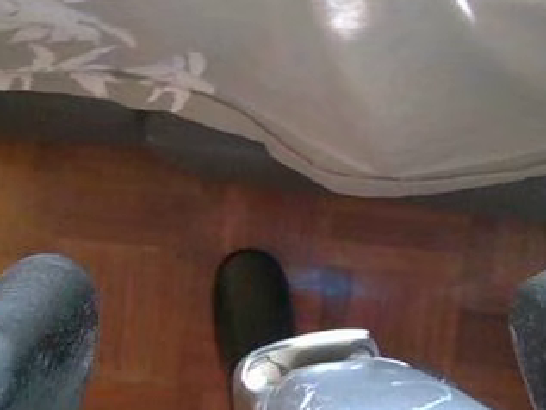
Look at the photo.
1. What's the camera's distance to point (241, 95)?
35.0 cm.
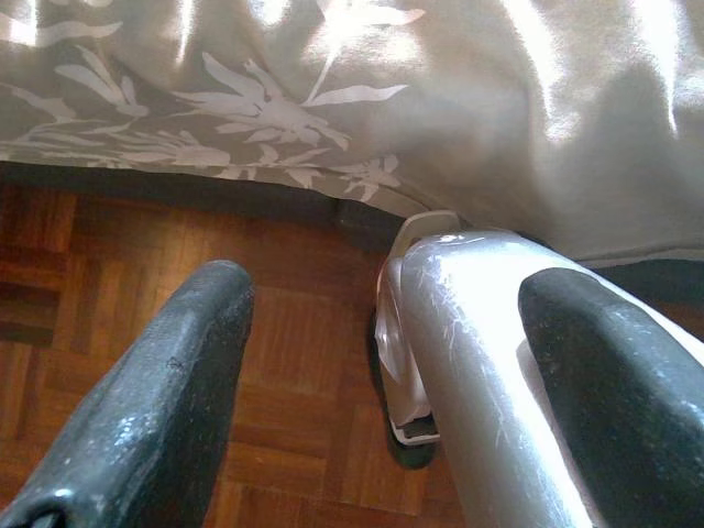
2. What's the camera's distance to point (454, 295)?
15.9 cm.
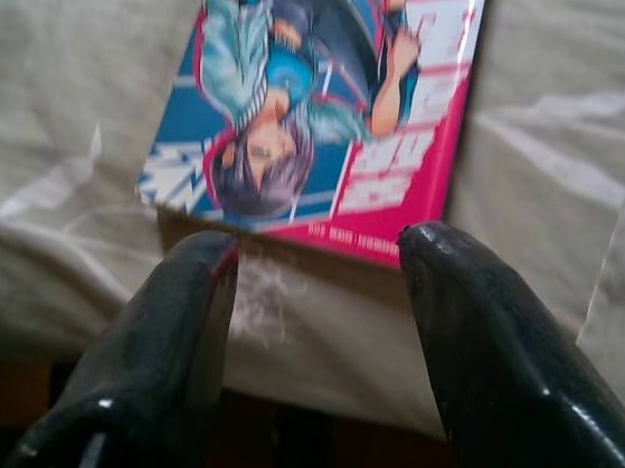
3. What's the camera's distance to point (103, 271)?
23.4 cm.
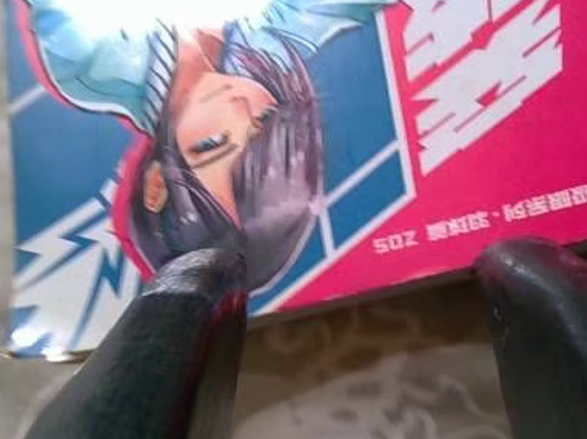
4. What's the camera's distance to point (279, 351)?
13.9 cm.
